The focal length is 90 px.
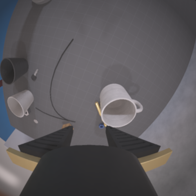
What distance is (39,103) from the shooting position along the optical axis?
304 mm

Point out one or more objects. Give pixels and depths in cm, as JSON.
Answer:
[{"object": "cup", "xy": [8, 69], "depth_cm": 18.7}, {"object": "nut", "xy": [101, 126], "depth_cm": 35.5}, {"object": "coin", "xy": [36, 120], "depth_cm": 34.9}, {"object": "key", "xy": [34, 76], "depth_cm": 24.8}, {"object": "mug", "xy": [118, 108], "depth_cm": 30.4}]

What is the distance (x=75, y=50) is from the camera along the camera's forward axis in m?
0.224

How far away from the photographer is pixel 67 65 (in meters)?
0.243

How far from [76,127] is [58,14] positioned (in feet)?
1.379

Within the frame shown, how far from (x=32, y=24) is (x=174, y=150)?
2.433ft

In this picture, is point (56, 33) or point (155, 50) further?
point (155, 50)

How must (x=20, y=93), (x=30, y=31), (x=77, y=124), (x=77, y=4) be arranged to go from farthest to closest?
(x=77, y=124)
(x=20, y=93)
(x=30, y=31)
(x=77, y=4)

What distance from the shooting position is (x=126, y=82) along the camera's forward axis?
0.273m

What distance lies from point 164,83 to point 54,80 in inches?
15.34

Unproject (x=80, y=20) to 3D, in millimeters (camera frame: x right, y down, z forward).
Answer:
(-41, -213, 182)

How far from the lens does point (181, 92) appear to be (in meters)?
0.336

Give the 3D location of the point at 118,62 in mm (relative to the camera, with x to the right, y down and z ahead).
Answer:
(60, -100, 244)

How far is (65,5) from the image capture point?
0.496 ft

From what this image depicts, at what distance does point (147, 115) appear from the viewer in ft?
1.117

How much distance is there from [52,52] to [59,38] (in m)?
0.046

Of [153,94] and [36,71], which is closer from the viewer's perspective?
[36,71]

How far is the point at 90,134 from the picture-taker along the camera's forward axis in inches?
15.09
